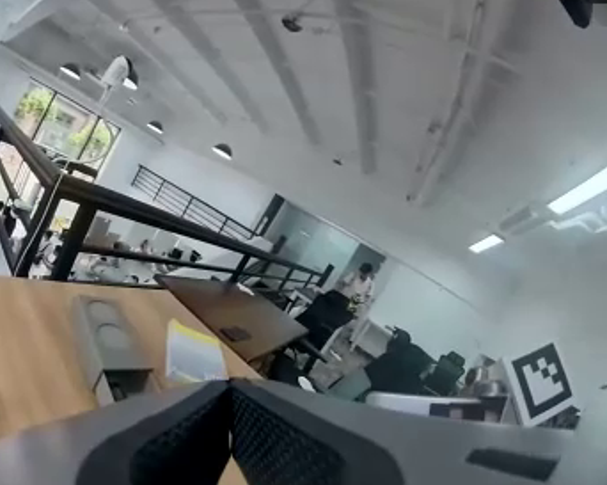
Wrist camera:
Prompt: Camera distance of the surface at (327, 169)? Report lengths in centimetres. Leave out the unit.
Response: 587.5

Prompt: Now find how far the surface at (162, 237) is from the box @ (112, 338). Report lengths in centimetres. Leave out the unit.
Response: 749.5

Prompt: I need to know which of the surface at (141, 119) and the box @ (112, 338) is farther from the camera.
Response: surface at (141, 119)

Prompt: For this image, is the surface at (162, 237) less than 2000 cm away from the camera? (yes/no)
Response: yes

